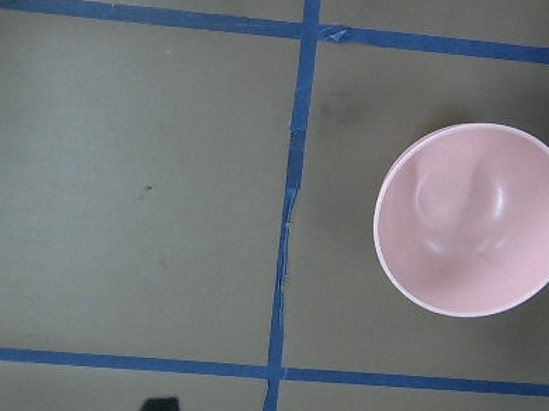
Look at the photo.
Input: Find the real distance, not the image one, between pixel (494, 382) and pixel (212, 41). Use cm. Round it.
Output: about 31 cm
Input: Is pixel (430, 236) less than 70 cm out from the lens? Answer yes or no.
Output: yes
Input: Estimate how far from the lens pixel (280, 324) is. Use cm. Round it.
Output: about 46 cm
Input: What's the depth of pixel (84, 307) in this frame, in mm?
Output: about 455 mm
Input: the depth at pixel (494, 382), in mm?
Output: about 466 mm
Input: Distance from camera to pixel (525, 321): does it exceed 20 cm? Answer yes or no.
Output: yes
